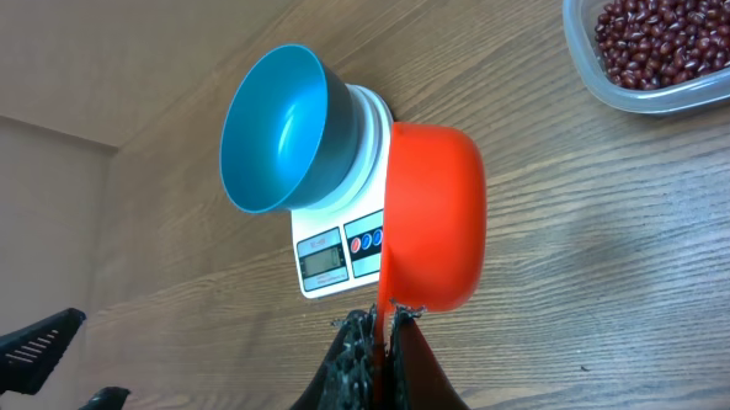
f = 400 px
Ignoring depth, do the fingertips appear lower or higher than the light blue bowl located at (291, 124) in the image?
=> Lower
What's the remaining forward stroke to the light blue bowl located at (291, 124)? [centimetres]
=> 37.1 centimetres
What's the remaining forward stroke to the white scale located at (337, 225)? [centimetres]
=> 28.4 centimetres
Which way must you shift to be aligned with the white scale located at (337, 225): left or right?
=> Left
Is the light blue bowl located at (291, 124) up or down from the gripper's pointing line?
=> Down
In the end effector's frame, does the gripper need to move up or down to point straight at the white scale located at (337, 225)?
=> Down
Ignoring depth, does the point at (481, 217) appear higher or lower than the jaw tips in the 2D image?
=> Higher
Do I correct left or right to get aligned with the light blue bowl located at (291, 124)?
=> Left
